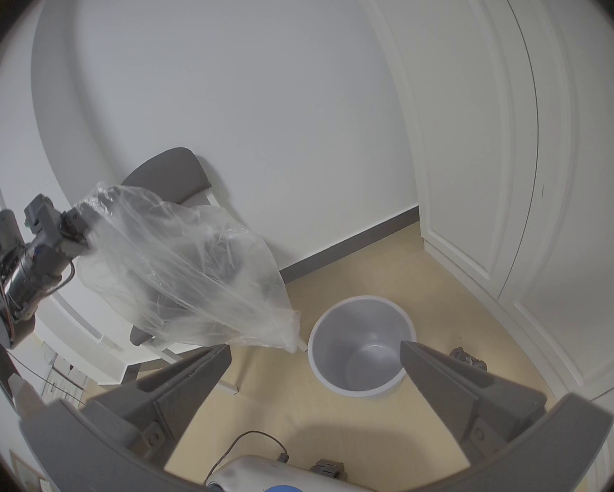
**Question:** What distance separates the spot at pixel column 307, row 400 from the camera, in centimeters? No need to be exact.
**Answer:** Approximately 47cm.

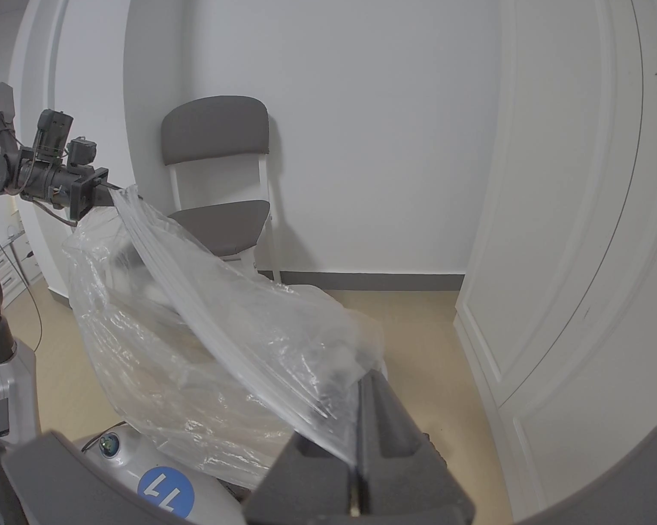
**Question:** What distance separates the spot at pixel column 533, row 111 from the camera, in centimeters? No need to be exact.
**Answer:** Approximately 27cm.

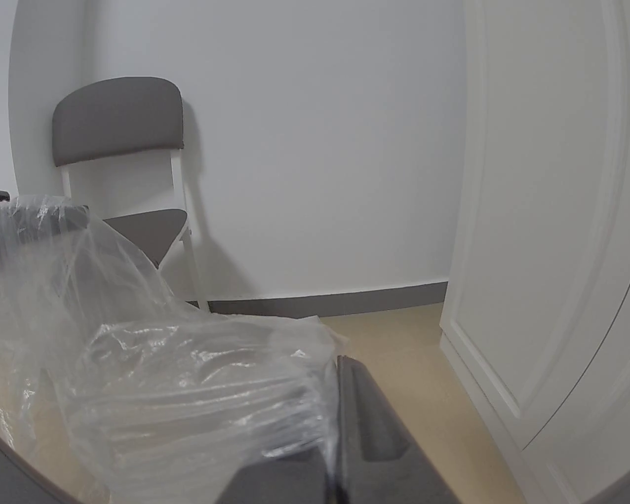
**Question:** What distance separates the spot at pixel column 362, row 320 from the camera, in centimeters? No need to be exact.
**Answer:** Approximately 86cm.

